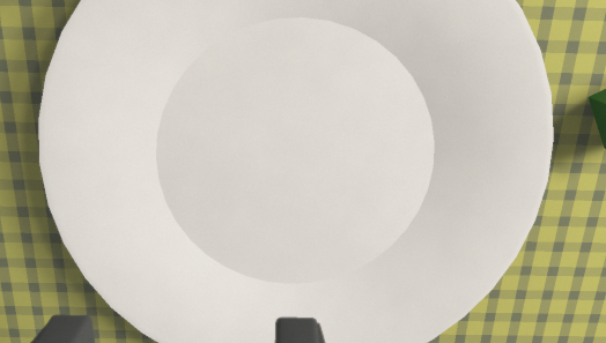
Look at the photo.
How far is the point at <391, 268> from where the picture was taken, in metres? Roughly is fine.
0.29 m
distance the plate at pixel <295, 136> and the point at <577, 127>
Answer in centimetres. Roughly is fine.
13 cm
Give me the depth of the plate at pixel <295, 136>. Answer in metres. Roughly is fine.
0.27 m
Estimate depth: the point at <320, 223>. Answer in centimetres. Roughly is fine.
28 cm
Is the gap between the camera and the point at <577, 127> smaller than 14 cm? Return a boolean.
false
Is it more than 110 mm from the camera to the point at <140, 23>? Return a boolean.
true
